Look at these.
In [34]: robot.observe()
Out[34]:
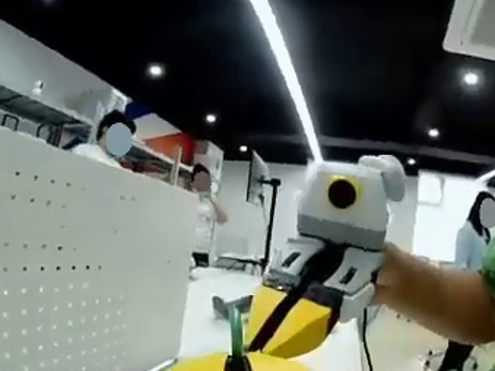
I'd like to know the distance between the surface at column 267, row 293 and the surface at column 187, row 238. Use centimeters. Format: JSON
{"result_cm": 45.4}
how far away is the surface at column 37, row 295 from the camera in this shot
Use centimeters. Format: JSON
{"result_cm": 27.9}
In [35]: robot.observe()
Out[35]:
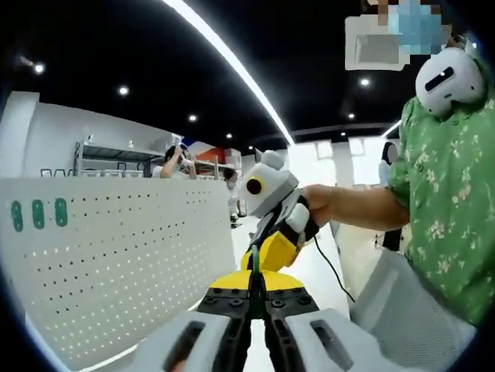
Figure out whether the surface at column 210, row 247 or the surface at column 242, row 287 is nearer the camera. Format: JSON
{"result": "surface at column 242, row 287"}
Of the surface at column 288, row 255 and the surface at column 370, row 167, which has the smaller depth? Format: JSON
{"result": "surface at column 288, row 255"}
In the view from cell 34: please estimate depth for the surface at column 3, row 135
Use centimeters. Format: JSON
{"result_cm": 23.6}
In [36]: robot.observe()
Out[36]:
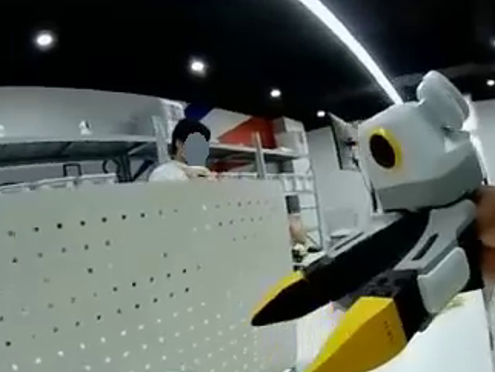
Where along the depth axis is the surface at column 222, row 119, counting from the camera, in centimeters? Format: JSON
{"result_cm": 462.4}
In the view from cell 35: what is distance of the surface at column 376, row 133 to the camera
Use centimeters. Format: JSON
{"result_cm": 431.0}
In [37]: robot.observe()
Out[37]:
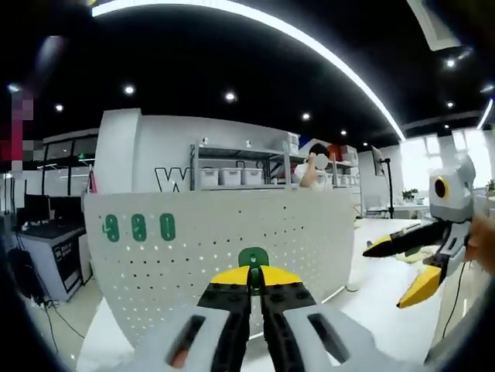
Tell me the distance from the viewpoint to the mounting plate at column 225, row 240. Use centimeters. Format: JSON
{"result_cm": 28.1}
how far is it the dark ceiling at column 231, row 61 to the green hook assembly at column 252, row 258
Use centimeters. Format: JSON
{"result_cm": 255.3}
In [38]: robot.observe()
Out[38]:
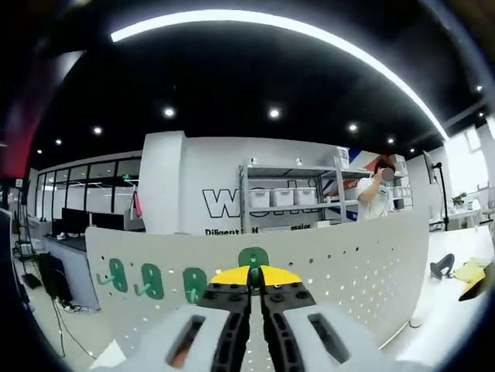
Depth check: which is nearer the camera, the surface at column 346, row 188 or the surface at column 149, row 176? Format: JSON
{"result": "surface at column 149, row 176"}
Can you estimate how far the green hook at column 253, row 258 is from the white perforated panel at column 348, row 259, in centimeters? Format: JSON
{"result_cm": 14.0}
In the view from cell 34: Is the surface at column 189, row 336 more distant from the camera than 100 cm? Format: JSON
{"result": false}
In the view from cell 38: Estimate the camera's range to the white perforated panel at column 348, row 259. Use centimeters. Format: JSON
{"result_cm": 17.5}
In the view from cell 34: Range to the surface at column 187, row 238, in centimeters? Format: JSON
{"result_cm": 61.3}
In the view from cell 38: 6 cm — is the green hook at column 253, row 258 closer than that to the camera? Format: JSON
{"result": false}
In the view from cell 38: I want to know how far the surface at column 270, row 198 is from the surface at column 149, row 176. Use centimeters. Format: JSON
{"result_cm": 188.1}
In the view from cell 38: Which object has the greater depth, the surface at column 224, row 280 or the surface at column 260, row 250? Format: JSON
{"result": "surface at column 260, row 250"}
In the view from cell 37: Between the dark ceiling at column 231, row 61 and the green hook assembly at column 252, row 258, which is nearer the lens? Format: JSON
{"result": "green hook assembly"}
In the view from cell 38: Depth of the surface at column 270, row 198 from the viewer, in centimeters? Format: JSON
{"result_cm": 224.0}
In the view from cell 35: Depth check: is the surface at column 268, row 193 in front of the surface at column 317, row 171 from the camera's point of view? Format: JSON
{"result": true}
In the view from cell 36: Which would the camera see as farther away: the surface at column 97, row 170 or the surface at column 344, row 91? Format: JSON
{"result": "surface at column 344, row 91"}
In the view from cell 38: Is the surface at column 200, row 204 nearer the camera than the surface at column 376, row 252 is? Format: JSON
{"result": false}
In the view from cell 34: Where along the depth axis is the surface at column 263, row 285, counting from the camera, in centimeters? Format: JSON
{"result_cm": 19.1}
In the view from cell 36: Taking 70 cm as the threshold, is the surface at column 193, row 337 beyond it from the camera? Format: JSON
{"result": false}
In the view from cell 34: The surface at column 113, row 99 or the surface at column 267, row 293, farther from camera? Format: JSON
{"result": "surface at column 113, row 99"}
